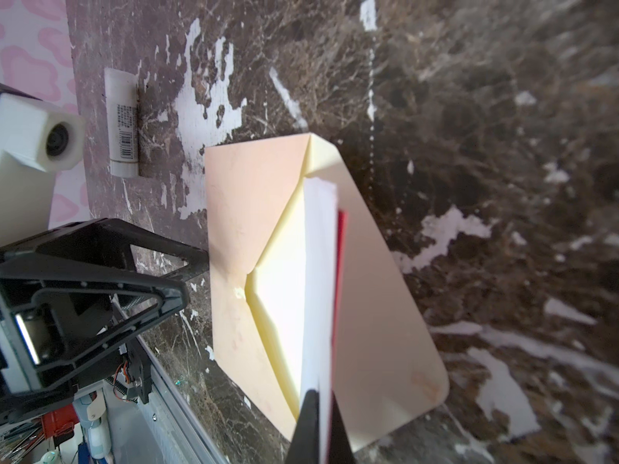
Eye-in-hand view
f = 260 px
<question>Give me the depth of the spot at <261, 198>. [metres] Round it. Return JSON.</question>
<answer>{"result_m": 0.15}</answer>
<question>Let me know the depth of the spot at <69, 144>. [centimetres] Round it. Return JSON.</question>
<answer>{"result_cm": 16}</answer>
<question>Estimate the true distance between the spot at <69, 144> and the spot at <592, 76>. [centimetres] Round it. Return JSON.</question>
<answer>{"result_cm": 23}</answer>
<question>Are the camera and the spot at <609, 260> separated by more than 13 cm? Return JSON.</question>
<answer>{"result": false}</answer>
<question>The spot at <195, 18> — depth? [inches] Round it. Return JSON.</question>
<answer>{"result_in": 7}</answer>
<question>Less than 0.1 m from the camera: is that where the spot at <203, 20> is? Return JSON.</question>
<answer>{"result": false}</answer>
